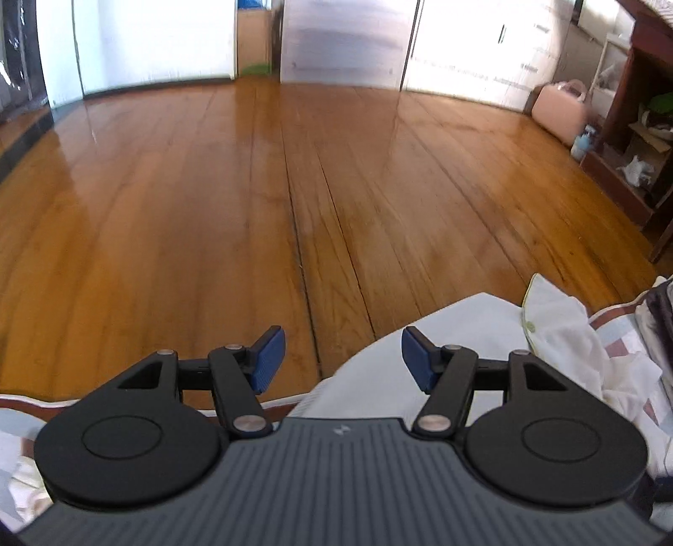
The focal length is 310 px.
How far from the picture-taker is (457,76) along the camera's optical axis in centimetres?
94.8

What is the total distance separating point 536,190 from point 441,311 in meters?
0.487

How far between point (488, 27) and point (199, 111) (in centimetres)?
103.4

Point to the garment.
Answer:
(559, 328)

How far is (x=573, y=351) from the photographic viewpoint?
1.061 ft

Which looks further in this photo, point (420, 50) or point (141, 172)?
point (420, 50)

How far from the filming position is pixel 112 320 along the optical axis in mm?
294

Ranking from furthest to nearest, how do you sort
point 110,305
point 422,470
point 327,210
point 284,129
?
point 284,129 > point 327,210 > point 110,305 > point 422,470

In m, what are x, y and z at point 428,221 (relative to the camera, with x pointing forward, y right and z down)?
(0.465, 0.135, -0.075)

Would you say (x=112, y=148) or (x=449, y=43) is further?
(x=449, y=43)

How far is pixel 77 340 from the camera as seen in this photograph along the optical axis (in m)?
0.267

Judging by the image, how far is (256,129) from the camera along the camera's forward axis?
623mm

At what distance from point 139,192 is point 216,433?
0.535 metres

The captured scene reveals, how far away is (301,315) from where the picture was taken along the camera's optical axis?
33.4 centimetres

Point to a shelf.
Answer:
[639,125]

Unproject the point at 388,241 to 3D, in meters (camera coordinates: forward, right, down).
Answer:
(0.426, 0.066, -0.040)

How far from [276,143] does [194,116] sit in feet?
0.961

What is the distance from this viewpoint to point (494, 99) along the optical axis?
1024 mm

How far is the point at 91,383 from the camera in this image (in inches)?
9.46

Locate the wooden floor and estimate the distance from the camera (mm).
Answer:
[252,189], 475 mm
